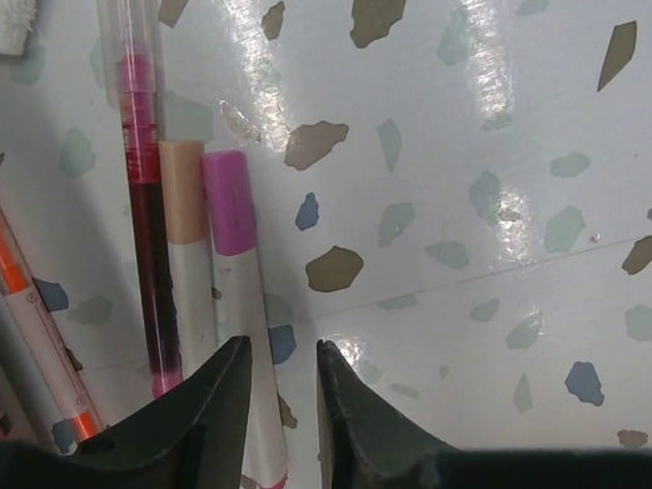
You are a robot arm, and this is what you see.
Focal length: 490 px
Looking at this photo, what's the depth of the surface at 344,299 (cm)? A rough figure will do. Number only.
16
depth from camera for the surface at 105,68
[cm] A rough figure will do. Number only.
14
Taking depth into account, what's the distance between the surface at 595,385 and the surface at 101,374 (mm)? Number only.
174
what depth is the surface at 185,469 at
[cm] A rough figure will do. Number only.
7
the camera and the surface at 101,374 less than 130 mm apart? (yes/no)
No
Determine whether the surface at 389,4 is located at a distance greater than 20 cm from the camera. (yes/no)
No
